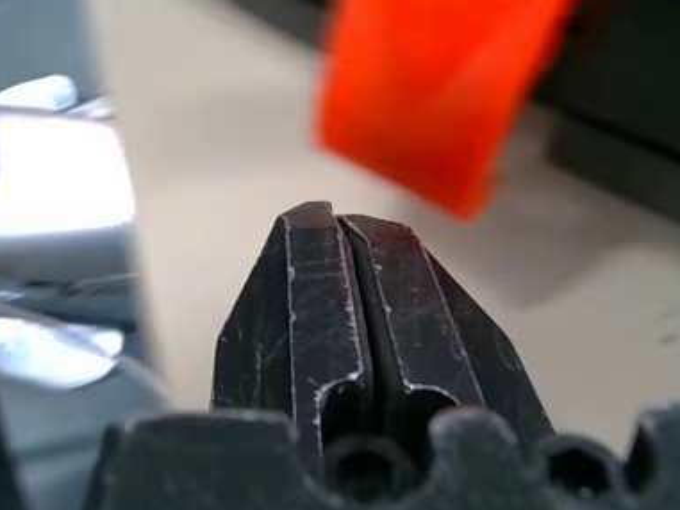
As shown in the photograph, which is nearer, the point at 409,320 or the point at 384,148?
the point at 409,320

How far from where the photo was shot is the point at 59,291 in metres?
0.354

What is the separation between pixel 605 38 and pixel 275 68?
3.31 inches

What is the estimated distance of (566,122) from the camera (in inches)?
4.86

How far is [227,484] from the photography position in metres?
0.049

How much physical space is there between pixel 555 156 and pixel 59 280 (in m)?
0.275

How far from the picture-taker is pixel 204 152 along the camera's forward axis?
6.31 inches

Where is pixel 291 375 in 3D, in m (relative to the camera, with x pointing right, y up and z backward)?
(-0.004, -0.011, -0.065)

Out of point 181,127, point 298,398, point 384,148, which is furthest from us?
point 181,127

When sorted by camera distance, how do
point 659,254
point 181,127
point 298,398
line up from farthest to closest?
1. point 181,127
2. point 659,254
3. point 298,398

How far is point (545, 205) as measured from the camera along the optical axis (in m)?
0.145

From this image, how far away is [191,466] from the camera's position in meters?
0.049

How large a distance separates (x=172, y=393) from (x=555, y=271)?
79mm

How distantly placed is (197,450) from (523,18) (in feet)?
0.222

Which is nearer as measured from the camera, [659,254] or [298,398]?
[298,398]

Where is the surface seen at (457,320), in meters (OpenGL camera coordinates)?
(0.012, -0.006, -0.074)

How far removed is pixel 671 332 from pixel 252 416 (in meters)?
0.105

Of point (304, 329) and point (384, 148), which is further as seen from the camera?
point (384, 148)

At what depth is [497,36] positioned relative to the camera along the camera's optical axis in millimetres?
92

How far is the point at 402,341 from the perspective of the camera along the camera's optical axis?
6.9 centimetres

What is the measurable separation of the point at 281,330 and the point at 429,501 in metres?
0.026

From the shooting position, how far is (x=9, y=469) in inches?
11.51

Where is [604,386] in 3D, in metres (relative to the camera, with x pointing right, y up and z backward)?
(0.047, -0.024, -0.134)
